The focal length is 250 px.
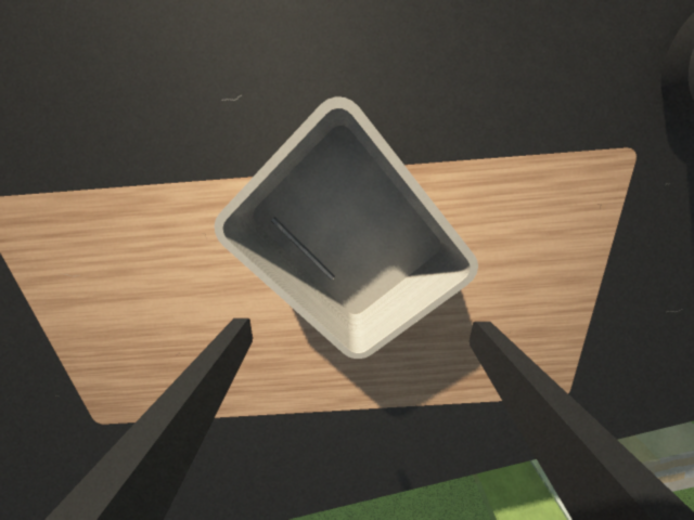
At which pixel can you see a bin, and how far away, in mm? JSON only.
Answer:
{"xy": [346, 232], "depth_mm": 240}

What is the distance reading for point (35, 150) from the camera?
0.218 metres

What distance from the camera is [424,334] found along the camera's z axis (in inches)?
11.12

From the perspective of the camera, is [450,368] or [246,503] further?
[246,503]

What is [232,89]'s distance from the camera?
204 millimetres

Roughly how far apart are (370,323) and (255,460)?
28.7 cm

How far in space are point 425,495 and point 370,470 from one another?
1.771 metres

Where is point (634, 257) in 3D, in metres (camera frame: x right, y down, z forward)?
(0.288, -0.003, 0.253)

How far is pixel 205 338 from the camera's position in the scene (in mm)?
283

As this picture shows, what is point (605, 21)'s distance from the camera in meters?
0.191

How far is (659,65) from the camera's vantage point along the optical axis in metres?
0.200

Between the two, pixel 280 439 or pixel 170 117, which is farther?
pixel 280 439

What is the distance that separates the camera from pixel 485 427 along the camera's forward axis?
1.086ft

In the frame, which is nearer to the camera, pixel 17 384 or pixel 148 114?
pixel 148 114

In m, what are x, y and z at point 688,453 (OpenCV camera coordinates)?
(1.283, 0.728, 0.952)

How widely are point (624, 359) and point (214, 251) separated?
473 mm

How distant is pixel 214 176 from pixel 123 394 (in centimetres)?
29.8

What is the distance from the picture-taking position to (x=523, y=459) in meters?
0.352
